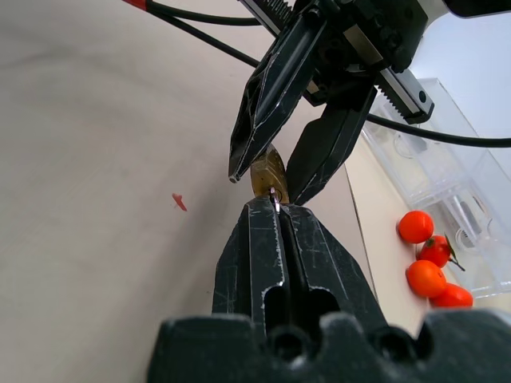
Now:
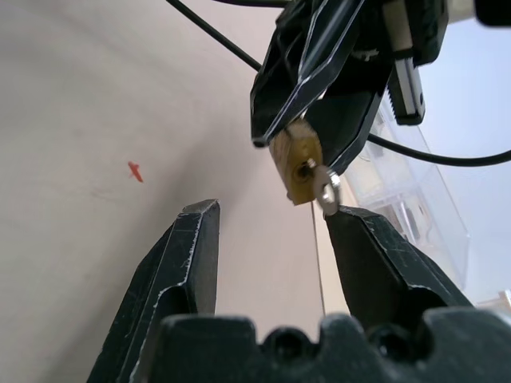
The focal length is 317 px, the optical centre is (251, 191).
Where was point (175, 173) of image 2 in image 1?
[214, 198]
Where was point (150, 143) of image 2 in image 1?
[189, 174]
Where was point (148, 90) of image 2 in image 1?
[183, 126]
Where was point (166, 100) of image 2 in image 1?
[200, 132]
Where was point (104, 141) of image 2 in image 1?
[150, 179]
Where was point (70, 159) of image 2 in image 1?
[123, 198]
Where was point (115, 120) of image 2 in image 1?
[157, 158]
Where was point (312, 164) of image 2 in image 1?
moved
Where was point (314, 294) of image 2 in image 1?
hidden
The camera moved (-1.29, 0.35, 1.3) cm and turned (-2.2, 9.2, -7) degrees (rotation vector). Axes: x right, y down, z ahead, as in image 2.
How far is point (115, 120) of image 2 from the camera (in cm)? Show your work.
Same point in image 1: (157, 158)
Lens distortion: small
Corrected for the turn = (157, 158) rotated by (2.2, -9.2, 7) degrees = (104, 128)
Shift in x = 104 - 115 = -11 px
Pixels from centre = 104 - 251 = -147 px
Depth = (focal length * move right - pixels from centre * move ahead) / shift = (317 * (-1.29) - (-147) * 1.3) / (-11) = (-408.93 - (-191.1)) / (-11) = -217.83 / (-11) = 19.8 cm
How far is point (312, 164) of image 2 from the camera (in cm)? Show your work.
Same point in image 1: it moved, so can't triangulate
Estimated depth: about 9.0 cm
